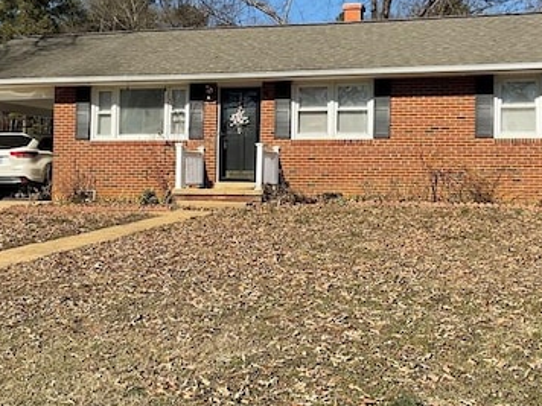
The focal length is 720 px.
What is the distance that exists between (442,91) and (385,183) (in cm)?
204

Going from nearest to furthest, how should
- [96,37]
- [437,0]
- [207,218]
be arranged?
[207,218]
[96,37]
[437,0]

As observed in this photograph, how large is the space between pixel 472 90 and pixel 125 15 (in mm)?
31301

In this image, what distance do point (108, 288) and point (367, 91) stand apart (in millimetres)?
8482

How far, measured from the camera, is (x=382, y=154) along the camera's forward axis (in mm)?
13698

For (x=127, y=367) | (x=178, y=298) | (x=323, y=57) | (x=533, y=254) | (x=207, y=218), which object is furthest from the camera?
(x=323, y=57)

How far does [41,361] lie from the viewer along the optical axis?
4768mm

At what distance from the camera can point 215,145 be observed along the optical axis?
14712 mm

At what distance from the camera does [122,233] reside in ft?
33.8

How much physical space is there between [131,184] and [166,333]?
33.5 ft

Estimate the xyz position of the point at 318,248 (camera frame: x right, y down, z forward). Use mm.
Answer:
(557, 520, 8325)

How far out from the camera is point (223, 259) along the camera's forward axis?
7831 millimetres

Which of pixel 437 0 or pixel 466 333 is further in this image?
pixel 437 0

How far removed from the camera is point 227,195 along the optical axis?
13.5 meters

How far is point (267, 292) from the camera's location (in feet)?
20.5

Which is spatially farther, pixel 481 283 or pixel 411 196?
pixel 411 196

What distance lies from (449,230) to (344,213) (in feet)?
7.44

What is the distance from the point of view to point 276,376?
436 centimetres

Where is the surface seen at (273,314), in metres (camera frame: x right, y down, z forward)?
(0.02, 0.85, 5.59)

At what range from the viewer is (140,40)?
1737cm

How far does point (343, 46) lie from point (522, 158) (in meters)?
4.44

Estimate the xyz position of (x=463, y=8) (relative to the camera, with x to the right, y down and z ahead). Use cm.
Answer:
(745, -753, 2693)

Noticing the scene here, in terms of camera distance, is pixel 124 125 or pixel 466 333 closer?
pixel 466 333
